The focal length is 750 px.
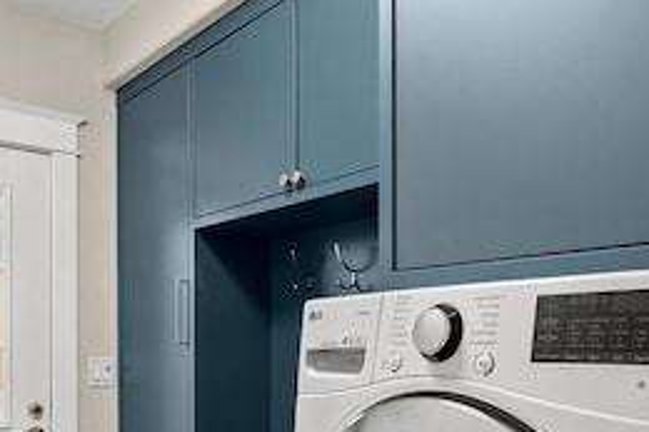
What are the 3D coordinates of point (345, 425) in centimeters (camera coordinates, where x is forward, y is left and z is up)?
(105, -3, -30)

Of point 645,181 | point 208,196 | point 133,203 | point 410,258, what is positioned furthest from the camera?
point 133,203

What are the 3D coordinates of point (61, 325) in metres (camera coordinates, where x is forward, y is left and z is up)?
(2.70, 0.98, -0.41)

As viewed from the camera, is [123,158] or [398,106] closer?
[398,106]

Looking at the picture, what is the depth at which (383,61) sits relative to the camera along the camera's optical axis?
149cm

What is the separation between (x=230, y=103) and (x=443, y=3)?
106cm

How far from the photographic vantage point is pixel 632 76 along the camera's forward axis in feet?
3.61

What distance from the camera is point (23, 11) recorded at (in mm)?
2845

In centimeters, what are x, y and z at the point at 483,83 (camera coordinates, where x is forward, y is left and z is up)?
(129, -26, 21)

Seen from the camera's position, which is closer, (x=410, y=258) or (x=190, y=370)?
(x=410, y=258)

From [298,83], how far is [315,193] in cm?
31

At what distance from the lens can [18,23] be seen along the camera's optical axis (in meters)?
2.83

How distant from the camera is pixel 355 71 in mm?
1874

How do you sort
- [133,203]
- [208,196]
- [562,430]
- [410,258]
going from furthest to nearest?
[133,203]
[208,196]
[410,258]
[562,430]

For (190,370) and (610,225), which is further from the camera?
(190,370)

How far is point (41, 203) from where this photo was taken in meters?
2.74

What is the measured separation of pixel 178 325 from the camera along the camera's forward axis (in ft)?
8.13

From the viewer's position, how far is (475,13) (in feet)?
4.35

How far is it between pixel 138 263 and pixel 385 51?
5.21 feet

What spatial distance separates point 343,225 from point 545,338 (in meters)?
1.51

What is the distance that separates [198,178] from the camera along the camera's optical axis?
96.5 inches

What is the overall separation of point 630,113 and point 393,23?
53 cm

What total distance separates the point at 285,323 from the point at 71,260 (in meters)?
0.86
